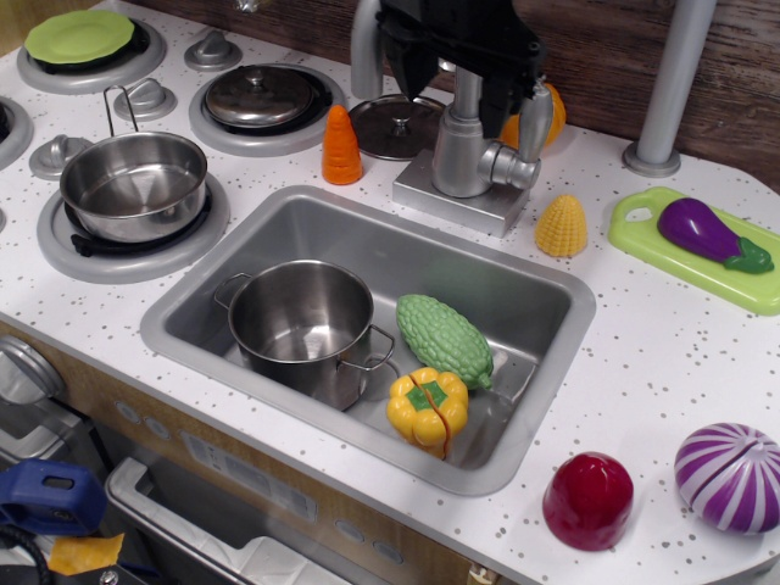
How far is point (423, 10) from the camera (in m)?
0.358
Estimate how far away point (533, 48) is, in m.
0.347
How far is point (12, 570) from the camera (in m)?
0.258
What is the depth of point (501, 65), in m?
0.361
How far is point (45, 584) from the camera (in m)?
0.254
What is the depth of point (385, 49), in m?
0.401
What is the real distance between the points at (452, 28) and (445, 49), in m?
0.028
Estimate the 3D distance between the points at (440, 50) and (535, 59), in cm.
6.1
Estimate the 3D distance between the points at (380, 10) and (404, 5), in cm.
2.9
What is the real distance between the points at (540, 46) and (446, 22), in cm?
4.6
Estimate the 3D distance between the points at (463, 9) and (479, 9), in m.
0.016
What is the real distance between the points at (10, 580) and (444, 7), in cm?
29.4
